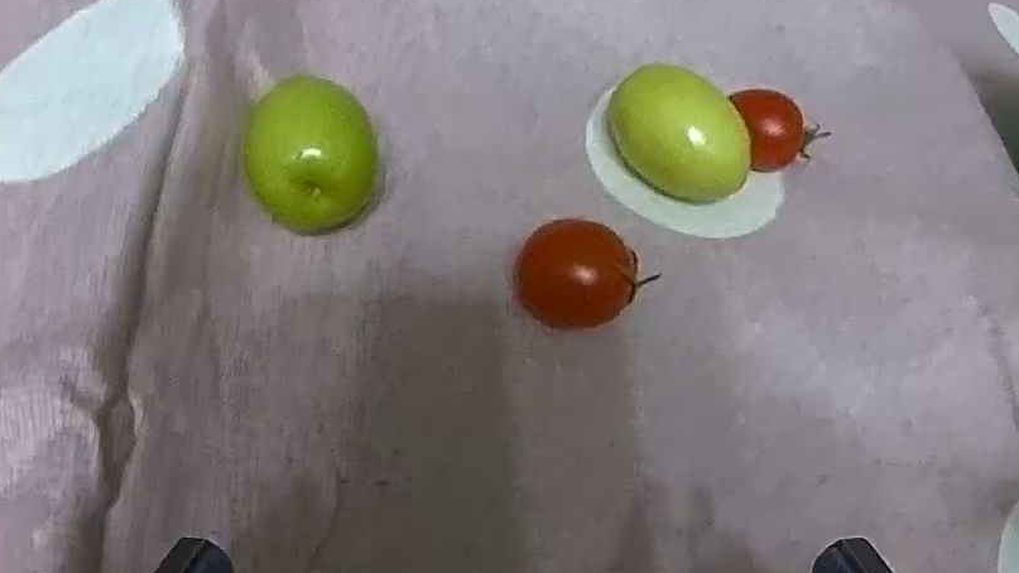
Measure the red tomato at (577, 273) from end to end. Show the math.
Actual size: about 3.0 cm
Opposite edges: (514, 273), (637, 273)
Apparent size = 637 - 514 = 123 px
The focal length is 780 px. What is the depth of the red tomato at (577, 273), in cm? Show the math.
Distance from the camera = focal length * actual size / apparent size = 780 * 3.0 / 123 = 19.0 cm
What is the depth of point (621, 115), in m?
0.219
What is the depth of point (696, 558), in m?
0.175
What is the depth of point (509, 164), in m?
0.223
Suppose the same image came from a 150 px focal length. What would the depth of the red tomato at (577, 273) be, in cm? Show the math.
Distance from the camera = focal length * actual size / apparent size = 150 * 3.0 / 123 = 3.7 cm
